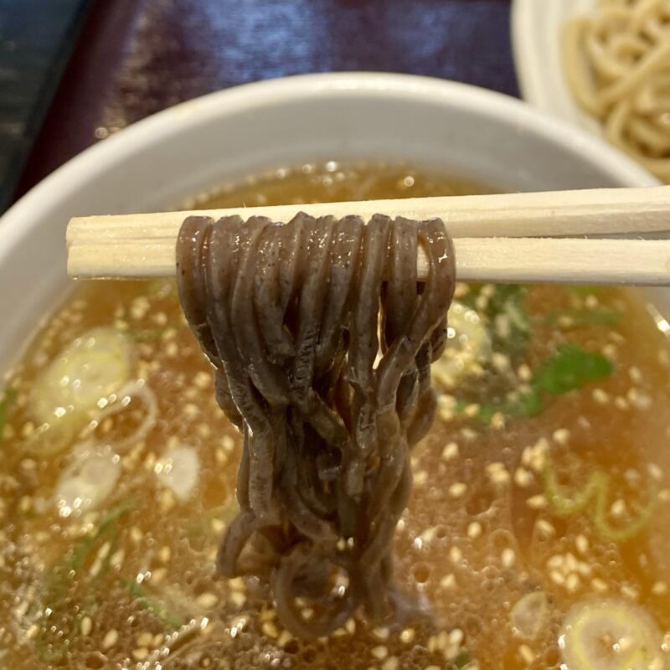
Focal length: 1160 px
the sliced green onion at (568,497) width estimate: 1.2 cm
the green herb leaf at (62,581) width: 1.0 cm
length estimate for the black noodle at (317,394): 6.9 cm
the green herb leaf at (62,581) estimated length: 3.6 cm
